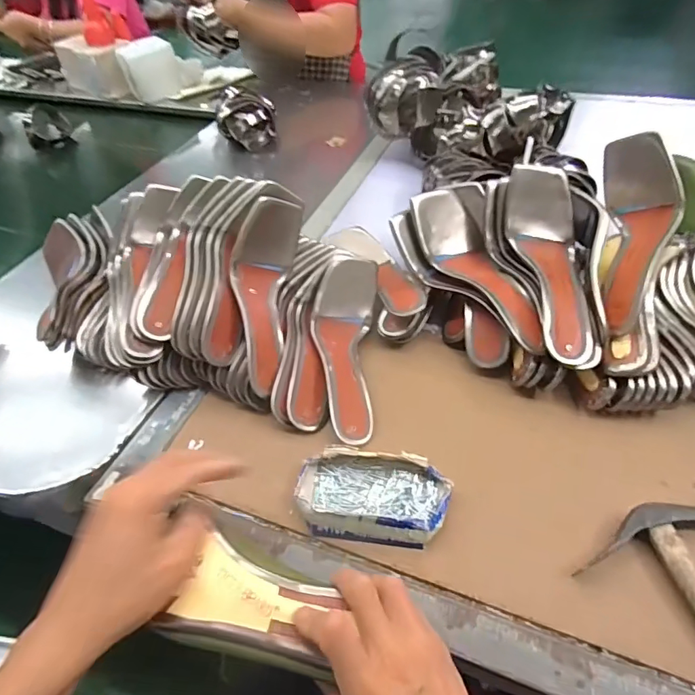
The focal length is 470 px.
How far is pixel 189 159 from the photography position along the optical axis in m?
1.10

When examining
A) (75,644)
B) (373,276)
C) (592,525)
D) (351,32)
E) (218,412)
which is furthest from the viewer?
(351,32)

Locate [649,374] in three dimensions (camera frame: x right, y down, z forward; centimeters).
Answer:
(29.9, 2.7, 46.7)

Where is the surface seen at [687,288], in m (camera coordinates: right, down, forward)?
(0.391, -0.068, 0.543)

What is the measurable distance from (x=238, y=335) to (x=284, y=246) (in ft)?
0.41

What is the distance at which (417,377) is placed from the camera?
21.56 inches

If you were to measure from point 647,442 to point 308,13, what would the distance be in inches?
47.76

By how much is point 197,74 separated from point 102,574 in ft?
4.50

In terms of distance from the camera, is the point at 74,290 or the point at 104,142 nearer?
the point at 74,290

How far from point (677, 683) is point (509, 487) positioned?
17.5 centimetres

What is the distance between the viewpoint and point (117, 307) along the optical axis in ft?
1.76

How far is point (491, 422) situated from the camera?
500mm

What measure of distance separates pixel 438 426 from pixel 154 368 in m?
0.32

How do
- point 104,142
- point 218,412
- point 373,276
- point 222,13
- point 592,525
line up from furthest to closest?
1. point 104,142
2. point 222,13
3. point 373,276
4. point 218,412
5. point 592,525

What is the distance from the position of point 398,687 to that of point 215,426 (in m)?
0.32

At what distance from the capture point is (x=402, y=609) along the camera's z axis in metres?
0.31

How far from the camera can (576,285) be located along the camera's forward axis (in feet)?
1.62

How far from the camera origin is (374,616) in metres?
0.30

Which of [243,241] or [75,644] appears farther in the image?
[243,241]

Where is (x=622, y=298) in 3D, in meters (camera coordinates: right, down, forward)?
(0.282, -0.051, 0.486)

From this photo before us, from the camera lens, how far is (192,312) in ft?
1.67

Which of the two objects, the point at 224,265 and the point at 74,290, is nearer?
the point at 224,265

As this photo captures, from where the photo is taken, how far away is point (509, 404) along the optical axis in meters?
0.51
